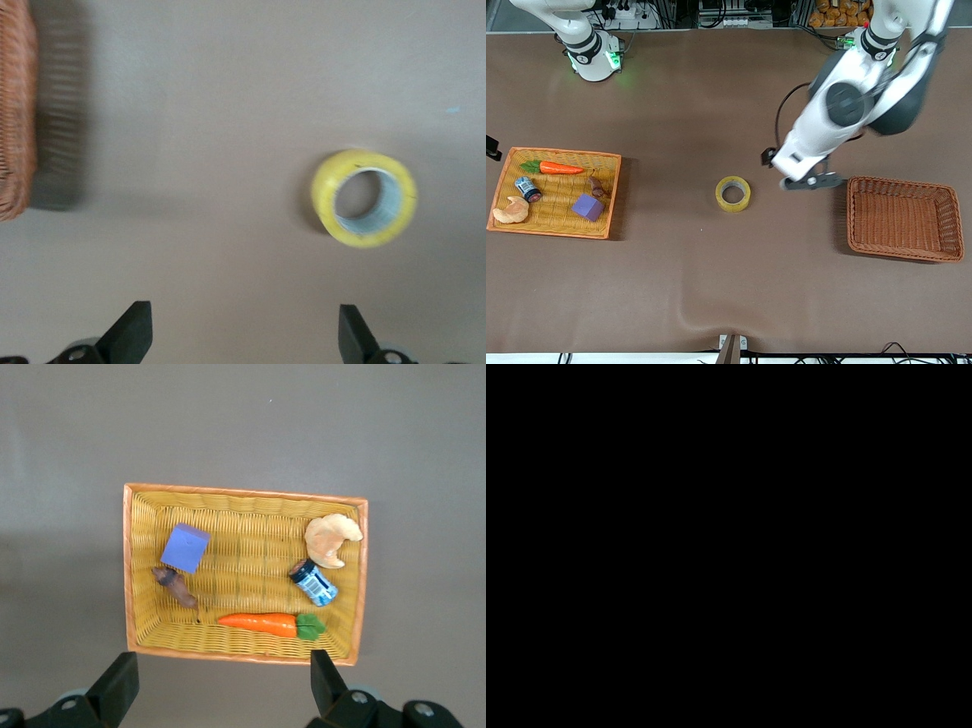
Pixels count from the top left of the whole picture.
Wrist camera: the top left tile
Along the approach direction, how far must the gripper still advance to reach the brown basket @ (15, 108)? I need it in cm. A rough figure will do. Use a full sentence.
Counting only the direction the gripper points, the brown basket @ (15, 108) is ahead of the jaw tips by 14 cm.
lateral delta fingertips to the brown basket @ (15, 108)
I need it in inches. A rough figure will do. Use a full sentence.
To be in line with the brown basket @ (15, 108), the fingertips should slide 9 in to the left.
